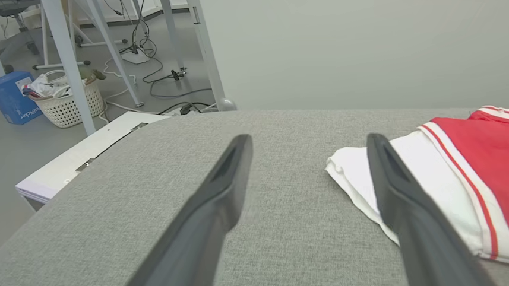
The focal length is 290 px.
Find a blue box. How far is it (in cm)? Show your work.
Position in the image: (13, 98)
Endpoints: (5, 75), (28, 121)
Span in the image = √((28 − 5)² + (121 − 75)²) = 51 px
Actual span ≈ 20.6 cm
Distance = focal length × actual span / span in the image = 290 × 20.6 / 51 = 117.1 cm
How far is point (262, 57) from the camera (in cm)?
59.7
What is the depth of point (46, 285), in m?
0.204
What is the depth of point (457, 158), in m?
0.250
